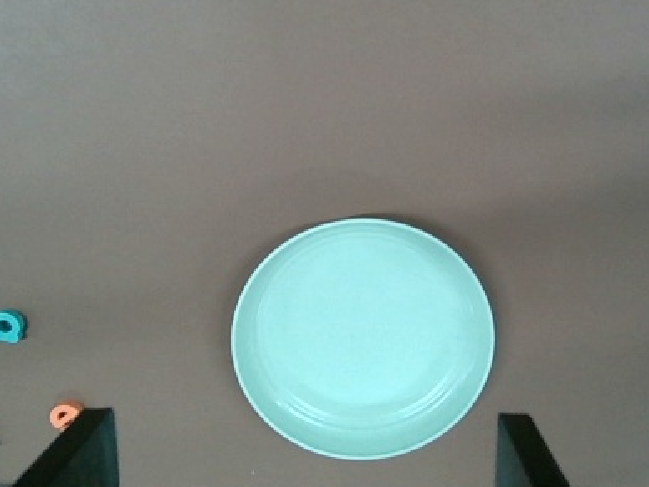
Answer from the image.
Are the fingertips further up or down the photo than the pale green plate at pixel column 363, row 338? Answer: down
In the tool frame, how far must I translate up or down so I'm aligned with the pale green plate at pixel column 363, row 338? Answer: 0.096 meters down
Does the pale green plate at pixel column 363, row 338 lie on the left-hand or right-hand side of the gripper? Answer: right
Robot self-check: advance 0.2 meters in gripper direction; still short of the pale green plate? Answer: yes
